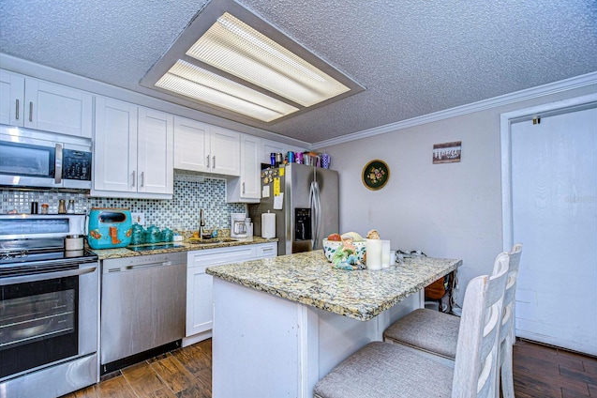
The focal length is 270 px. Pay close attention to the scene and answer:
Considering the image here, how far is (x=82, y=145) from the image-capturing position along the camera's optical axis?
212 cm

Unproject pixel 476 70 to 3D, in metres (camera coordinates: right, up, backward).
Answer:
(1.33, 0.95, -1.98)

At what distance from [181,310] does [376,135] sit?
2.90 meters

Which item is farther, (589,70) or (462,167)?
(462,167)

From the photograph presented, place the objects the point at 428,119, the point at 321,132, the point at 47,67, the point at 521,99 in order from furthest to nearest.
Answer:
the point at 321,132, the point at 428,119, the point at 521,99, the point at 47,67

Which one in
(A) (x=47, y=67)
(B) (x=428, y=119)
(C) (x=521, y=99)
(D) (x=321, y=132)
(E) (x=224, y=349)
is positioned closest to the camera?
(E) (x=224, y=349)

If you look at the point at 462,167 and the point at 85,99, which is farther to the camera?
the point at 462,167

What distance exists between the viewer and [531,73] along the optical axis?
6.70 ft

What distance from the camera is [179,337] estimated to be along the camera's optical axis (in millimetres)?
2314

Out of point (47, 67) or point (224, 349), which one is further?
point (47, 67)

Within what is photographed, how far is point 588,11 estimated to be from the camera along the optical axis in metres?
1.39

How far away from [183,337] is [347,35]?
2.67 m

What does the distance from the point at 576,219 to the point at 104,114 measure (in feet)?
13.5

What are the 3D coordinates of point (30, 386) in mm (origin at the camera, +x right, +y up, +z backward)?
(-1636, -1140, -1615)

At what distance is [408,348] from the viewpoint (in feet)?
4.21

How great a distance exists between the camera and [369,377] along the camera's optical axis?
952 millimetres

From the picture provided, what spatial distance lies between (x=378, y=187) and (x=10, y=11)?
3.27 metres

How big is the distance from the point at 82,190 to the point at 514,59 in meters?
3.50

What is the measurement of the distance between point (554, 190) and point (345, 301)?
8.57ft

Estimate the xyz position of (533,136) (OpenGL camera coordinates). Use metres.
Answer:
(2.17, 0.58, -2.45)

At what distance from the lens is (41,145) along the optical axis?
1.92 m

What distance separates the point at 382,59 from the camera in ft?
5.97

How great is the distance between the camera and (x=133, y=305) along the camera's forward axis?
2073 mm
